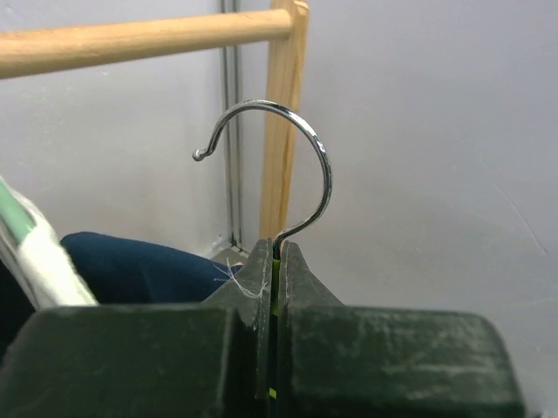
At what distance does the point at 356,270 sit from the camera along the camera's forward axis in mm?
719

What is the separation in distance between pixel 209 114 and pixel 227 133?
0.209 ft

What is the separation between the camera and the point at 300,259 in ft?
0.40

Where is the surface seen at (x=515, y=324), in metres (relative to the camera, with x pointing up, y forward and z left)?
(-0.185, 0.549, -0.384)

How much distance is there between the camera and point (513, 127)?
1.416 feet

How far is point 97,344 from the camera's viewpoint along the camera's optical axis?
0.105 feet

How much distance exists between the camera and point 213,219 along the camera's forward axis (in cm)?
85.2

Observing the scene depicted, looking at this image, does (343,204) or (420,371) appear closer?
(420,371)

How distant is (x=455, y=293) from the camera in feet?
1.95

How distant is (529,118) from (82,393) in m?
0.52

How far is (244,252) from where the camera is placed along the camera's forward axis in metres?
0.92

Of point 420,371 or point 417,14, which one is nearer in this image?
point 420,371

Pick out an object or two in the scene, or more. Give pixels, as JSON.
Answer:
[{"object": "chrome hook", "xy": [326, 172]}]

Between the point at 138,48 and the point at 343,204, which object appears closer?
the point at 138,48

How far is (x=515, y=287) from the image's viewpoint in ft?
1.71

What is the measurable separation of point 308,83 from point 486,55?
271mm

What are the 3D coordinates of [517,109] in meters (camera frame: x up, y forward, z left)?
(0.127, 0.421, -0.297)

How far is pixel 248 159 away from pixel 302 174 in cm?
15.4
